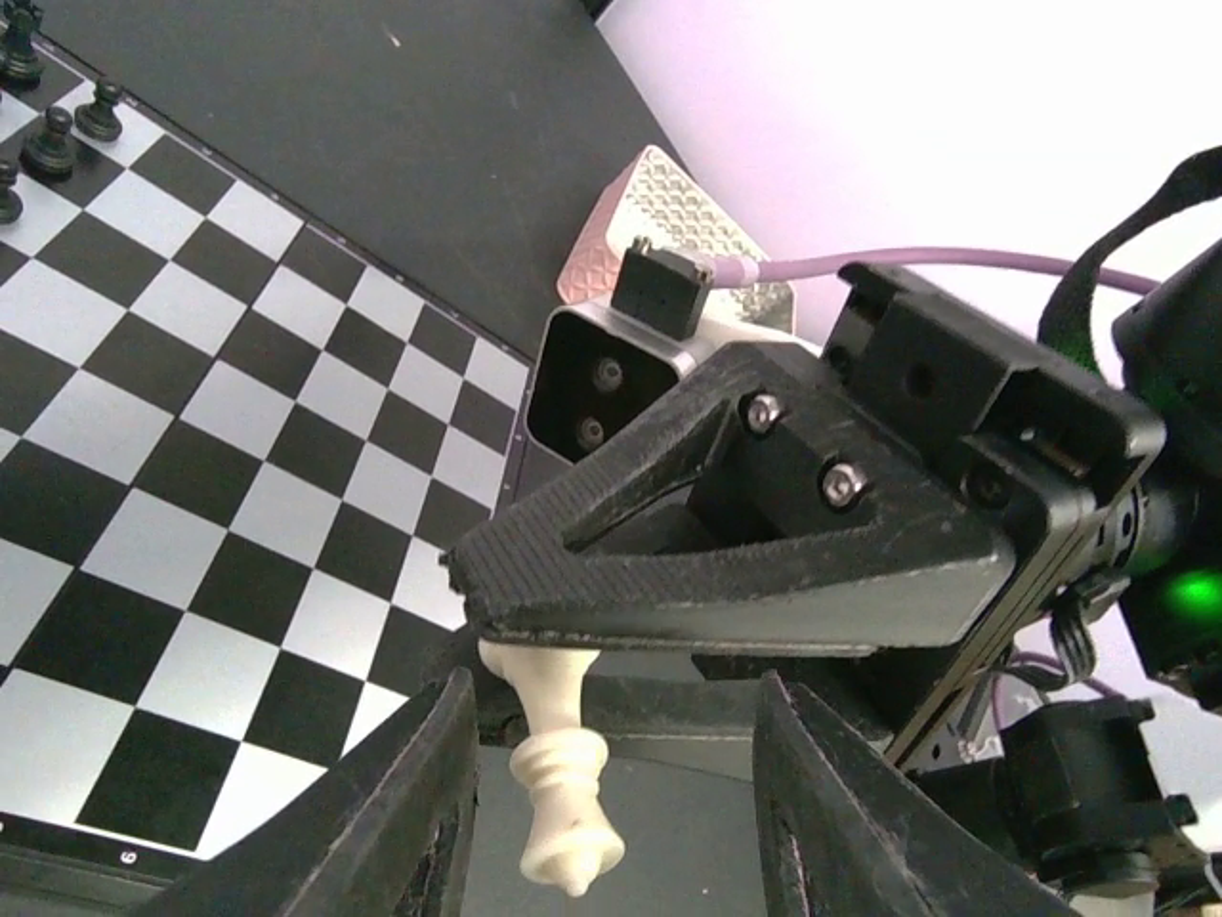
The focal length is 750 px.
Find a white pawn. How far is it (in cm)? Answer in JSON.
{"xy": [575, 845], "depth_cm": 8.5}
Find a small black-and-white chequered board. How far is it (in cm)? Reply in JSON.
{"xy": [252, 434], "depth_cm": 27.8}
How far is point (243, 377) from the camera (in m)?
0.29
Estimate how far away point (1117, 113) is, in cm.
57.2
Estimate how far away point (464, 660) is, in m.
0.12
